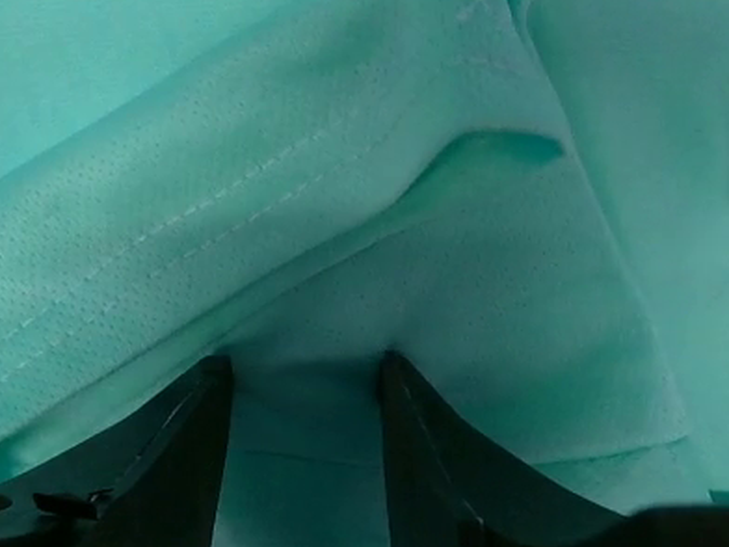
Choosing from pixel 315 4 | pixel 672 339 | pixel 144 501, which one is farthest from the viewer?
pixel 672 339

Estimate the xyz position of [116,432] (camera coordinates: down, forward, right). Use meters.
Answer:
(0.022, 0.099, -0.035)

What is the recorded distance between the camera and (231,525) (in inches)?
6.11

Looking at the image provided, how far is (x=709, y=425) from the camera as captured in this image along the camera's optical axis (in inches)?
5.87

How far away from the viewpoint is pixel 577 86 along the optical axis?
0.125m

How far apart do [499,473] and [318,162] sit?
59mm

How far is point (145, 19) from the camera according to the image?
12.4 cm

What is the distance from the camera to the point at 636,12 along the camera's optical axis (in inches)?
4.76

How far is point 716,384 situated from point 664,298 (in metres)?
0.023

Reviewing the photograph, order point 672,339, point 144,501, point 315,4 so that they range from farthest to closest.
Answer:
1. point 672,339
2. point 315,4
3. point 144,501

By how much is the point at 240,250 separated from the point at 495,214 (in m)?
0.046

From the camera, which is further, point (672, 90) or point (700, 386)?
point (700, 386)

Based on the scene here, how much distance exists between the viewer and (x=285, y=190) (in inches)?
4.83

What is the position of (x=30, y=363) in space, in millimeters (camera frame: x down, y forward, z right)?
(16, 125, -59)

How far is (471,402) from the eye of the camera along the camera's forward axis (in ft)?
0.479

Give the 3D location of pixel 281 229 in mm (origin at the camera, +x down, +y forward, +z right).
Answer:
(-7, 125, -14)

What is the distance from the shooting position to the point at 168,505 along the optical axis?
93mm

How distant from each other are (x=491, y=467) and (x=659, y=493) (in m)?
0.082

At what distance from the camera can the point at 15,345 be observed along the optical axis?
125mm

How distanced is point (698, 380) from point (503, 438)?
0.040m

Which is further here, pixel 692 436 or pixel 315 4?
pixel 692 436

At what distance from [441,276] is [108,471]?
7.2 centimetres

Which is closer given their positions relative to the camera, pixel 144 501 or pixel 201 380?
pixel 144 501
